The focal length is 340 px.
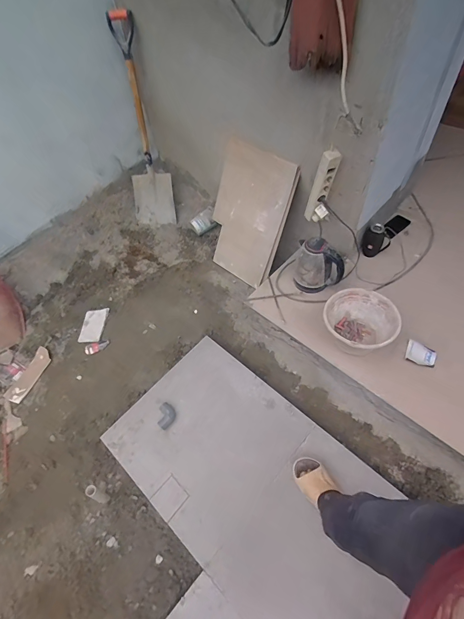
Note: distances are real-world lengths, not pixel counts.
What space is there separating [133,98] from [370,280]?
4.525 feet

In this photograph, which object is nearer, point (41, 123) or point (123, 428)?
point (123, 428)

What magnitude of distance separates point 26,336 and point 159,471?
3.042 ft

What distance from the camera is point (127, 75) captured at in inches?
58.32

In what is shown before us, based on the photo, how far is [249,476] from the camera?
3.904 feet

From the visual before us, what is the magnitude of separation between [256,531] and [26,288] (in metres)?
1.54

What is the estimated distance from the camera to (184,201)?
6.110 feet

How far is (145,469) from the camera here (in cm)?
120.0

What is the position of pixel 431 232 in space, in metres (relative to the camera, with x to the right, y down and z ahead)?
(0.939, -0.361, 1.587)

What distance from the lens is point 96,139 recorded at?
1685mm

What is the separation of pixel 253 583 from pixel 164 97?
186.5cm

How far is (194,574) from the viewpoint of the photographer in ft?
3.40

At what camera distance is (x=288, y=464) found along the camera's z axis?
1.19m

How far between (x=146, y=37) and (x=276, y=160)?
0.69 meters

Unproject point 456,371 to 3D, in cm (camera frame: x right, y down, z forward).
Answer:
(80.5, 22.4, 121.0)

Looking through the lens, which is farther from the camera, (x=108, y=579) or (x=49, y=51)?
(x=49, y=51)

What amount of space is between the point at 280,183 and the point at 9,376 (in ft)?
4.65

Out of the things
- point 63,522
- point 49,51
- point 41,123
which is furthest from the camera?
point 41,123

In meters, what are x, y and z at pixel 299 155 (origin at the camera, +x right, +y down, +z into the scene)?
(0.249, -0.565, 1.241)

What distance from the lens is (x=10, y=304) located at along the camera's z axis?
4.984 feet

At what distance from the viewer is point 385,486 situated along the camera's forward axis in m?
1.08

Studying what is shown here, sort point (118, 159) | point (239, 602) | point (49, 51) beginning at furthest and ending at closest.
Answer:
point (118, 159), point (49, 51), point (239, 602)

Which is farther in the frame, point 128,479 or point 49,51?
point 49,51
